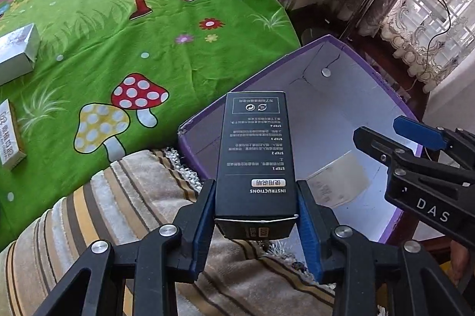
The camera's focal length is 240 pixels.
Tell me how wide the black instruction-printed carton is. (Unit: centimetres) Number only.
3.7
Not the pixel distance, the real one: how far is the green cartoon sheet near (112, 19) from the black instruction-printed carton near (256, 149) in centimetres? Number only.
30.1
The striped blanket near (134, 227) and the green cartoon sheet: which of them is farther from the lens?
green cartoon sheet
